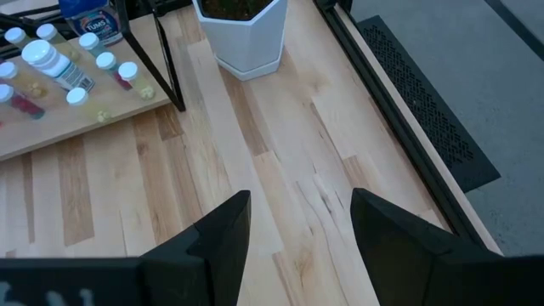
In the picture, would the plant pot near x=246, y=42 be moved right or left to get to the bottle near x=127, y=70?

left

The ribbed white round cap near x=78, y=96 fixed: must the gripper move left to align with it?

yes

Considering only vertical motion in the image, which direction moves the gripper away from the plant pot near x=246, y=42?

down

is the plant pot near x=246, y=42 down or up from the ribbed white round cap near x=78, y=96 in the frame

up

